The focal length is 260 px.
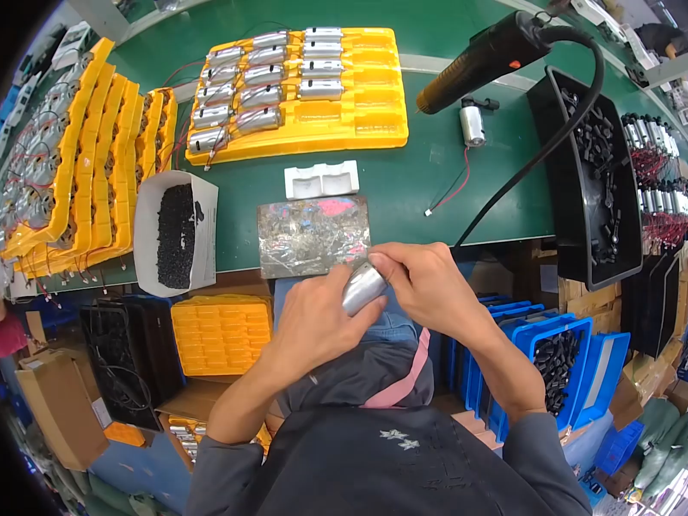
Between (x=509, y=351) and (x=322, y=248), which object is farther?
(x=322, y=248)

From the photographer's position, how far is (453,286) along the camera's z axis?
0.21 metres

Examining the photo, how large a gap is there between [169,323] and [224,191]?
0.66 m

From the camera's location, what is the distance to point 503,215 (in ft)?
1.21

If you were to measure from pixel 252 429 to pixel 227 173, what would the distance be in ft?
1.13

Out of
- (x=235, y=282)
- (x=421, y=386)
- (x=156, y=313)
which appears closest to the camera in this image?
(x=421, y=386)

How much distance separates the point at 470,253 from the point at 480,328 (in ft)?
3.56

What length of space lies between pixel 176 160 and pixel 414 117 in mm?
369

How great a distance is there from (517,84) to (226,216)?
564mm

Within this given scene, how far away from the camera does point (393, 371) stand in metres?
0.43

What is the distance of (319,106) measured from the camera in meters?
0.33

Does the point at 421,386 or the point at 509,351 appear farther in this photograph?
the point at 421,386

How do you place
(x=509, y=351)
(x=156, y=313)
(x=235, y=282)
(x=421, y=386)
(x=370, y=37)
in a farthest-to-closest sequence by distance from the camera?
(x=235, y=282) → (x=156, y=313) → (x=421, y=386) → (x=370, y=37) → (x=509, y=351)

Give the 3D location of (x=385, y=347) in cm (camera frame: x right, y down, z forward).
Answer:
(7.2, 16.0, 44.6)

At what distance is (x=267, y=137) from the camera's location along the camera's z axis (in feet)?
1.08

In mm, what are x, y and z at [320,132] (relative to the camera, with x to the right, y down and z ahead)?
(-36, -170, 328)

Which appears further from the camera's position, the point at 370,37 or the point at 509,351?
the point at 370,37

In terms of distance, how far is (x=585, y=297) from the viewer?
0.64 m

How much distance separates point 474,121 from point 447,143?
0.185 feet

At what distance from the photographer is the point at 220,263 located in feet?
1.14

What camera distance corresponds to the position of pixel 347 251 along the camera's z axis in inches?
13.47

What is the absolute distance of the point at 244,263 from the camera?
349 millimetres

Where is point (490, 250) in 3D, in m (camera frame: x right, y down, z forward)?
(0.682, -0.036, 1.099)
